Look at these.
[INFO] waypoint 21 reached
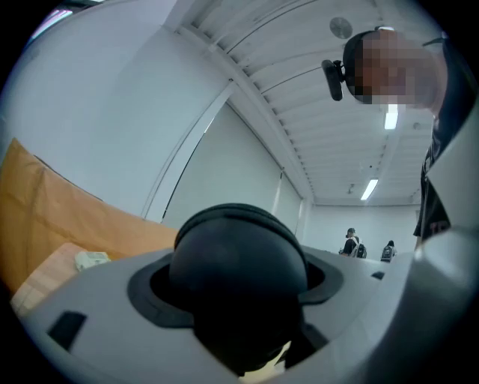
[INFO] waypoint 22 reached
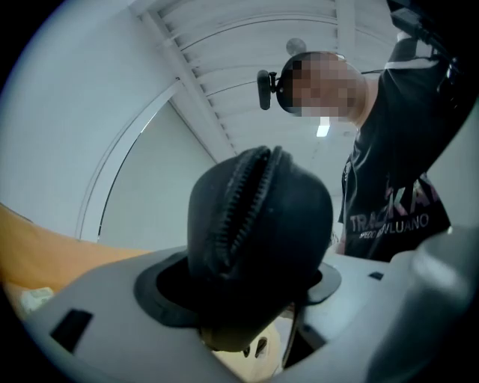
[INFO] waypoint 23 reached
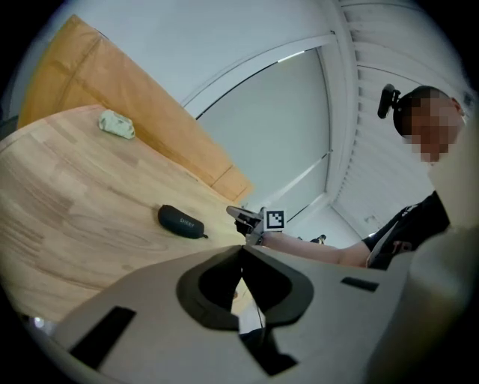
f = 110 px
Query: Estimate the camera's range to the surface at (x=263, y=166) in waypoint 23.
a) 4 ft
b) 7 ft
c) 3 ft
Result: a
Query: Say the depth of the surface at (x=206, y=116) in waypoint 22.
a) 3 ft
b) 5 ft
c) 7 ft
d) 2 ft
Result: b
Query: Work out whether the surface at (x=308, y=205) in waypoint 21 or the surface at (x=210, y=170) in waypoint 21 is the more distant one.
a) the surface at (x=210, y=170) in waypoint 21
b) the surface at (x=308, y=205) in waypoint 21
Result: b
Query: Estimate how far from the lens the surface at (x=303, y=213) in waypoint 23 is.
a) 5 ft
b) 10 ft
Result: b
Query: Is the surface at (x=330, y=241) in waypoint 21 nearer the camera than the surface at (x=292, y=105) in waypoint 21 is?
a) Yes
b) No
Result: b
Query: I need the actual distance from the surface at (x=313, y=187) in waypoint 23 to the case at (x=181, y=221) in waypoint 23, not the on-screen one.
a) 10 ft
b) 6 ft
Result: a
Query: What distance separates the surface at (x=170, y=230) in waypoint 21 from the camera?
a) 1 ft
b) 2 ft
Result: b
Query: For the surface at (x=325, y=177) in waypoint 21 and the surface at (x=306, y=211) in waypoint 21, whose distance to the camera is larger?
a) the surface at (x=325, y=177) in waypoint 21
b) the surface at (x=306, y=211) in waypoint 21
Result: b
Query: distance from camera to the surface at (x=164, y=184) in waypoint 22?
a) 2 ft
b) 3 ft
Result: b
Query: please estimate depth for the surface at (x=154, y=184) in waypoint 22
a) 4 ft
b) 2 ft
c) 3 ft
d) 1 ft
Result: c
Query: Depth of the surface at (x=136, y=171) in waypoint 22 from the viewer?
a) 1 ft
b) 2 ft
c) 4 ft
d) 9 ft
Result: b
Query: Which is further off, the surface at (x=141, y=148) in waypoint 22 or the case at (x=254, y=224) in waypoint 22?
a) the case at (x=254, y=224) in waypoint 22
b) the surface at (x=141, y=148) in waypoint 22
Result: b
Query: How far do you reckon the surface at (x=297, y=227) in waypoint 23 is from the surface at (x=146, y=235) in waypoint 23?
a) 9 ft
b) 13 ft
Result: b
